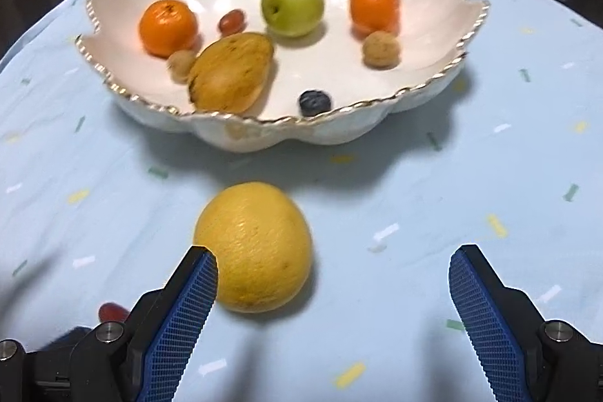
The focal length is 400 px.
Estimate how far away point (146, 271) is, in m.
0.190
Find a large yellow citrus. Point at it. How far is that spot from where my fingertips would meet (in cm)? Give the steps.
Where the fingertips would meet: pixel (336, 256), depth ≈ 12.9 cm
Large yellow citrus: pixel (254, 246), depth ≈ 15.1 cm
Ahead = object depth - fingertip depth = 15.1 - 12.9 = 2.2 cm
Right of the fingertips ≈ -3.2 cm
Down from the fingertips ≈ 0.3 cm
Total distance = √(ahead² + right² + down²) = √(2.2² + (-3.2)² + 0.3²) = 3.9 cm
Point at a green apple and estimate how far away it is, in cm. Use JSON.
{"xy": [292, 6], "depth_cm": 27.5}
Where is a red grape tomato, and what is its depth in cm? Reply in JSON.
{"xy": [112, 310], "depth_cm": 16.2}
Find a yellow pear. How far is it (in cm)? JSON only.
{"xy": [231, 72], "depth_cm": 22.7}
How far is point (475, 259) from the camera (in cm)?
10.4
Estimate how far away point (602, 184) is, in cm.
21.5
